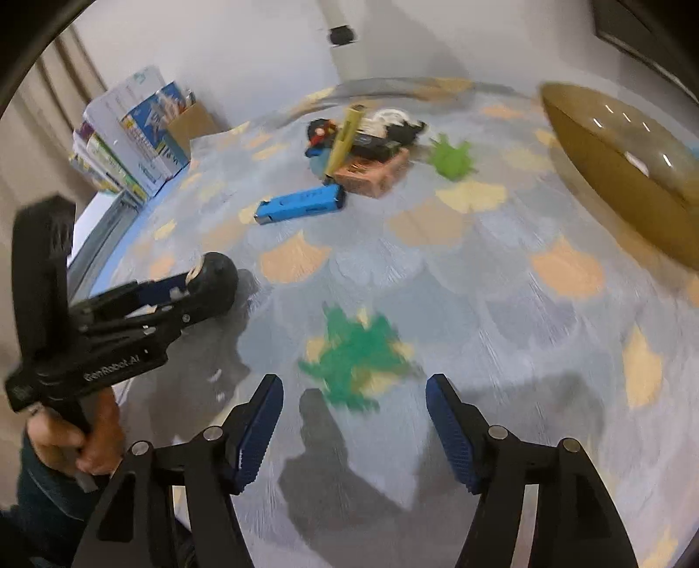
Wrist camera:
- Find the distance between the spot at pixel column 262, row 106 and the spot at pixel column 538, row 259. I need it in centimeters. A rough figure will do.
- 55 cm
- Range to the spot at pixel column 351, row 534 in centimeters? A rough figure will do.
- 9 cm
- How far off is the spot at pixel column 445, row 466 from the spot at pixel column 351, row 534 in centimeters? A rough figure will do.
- 6 cm
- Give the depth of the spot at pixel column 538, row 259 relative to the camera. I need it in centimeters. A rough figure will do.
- 14 cm
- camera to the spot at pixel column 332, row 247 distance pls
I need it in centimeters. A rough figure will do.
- 19 cm
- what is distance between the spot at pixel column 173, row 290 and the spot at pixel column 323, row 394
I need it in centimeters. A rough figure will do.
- 15 cm
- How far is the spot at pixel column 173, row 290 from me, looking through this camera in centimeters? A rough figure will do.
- 18 cm
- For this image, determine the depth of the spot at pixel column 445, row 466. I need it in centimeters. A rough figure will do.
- 10 cm
